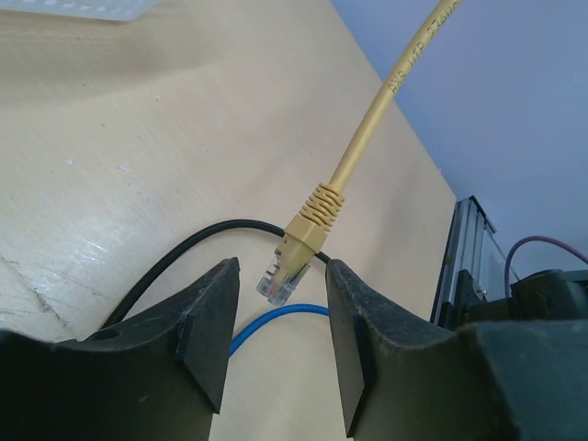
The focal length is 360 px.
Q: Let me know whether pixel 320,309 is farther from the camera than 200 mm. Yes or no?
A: yes
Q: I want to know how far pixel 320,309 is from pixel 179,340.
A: Approximately 193 mm.
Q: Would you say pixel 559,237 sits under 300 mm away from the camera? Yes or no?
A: no
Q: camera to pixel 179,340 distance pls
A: Estimated at 80 mm.
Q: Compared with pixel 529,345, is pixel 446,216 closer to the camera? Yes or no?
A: no
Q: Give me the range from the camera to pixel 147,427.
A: It's 69 mm away.
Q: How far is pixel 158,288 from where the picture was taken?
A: That's 203 mm.
